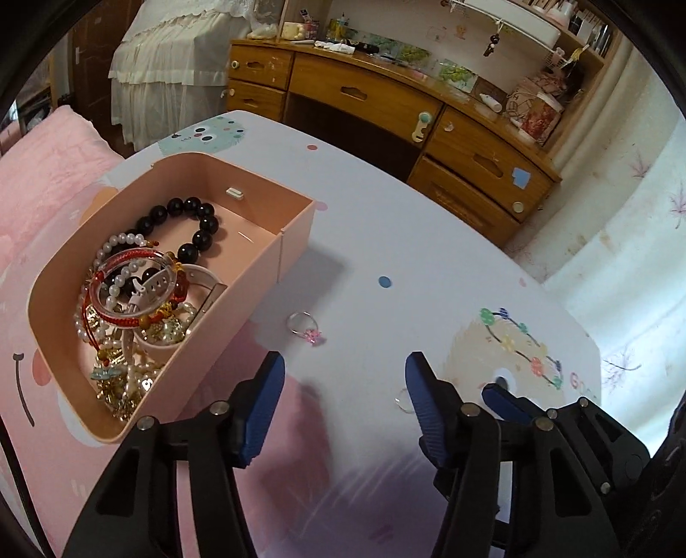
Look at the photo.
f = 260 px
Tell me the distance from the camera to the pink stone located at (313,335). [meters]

0.16 meters.

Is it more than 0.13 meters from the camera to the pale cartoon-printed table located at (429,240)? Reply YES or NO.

YES.

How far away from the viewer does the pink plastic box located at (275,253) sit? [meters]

0.14 meters.

